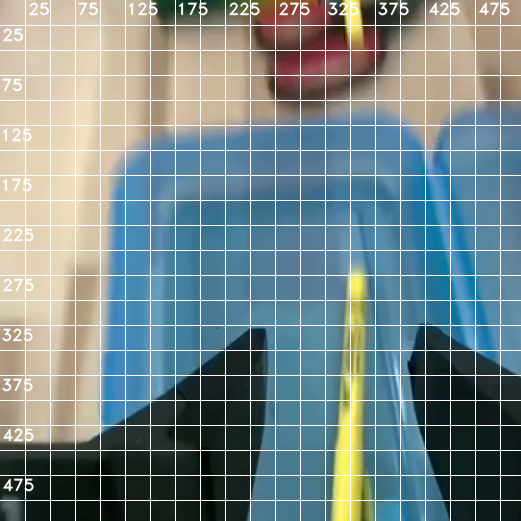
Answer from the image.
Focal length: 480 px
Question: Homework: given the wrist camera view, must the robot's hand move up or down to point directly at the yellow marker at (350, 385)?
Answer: Down.

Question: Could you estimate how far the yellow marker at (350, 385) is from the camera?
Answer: About 8.0 in.

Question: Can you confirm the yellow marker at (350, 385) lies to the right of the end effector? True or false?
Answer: True.

